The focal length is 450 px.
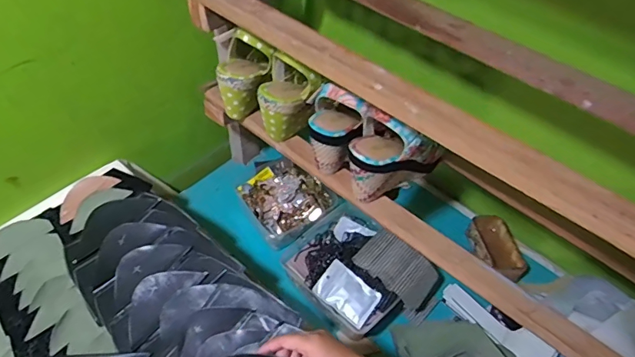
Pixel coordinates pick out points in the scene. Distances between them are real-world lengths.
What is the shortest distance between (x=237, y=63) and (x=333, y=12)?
316mm

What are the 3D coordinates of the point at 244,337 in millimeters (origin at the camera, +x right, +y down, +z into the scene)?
(-97, 212, 604)

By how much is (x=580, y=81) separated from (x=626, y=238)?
0.20 m

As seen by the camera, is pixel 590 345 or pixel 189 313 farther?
pixel 189 313

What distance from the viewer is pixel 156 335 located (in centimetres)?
61.3

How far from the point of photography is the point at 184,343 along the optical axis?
1.965 feet

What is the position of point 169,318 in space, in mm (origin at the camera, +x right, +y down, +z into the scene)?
(-205, 193, 627)

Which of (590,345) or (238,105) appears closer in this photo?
(590,345)

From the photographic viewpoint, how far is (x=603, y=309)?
737mm

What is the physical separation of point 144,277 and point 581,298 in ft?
2.32

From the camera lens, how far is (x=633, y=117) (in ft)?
1.61

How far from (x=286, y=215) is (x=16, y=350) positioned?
450 mm

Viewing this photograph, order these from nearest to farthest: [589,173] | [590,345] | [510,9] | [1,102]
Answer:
[590,345]
[1,102]
[510,9]
[589,173]

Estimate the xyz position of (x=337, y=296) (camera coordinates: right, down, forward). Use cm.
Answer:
(3.3, 19.3, 74.1)

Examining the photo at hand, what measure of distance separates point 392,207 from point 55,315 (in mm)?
486

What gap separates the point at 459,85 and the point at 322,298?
458mm

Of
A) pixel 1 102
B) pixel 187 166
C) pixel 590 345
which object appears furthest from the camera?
pixel 187 166

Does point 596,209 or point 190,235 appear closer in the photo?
point 596,209

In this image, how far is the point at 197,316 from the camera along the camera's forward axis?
2.009ft

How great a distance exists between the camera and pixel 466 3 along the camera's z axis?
73.7 centimetres

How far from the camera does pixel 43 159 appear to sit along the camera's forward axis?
0.71m

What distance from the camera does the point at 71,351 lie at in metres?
0.59

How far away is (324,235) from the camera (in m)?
0.86
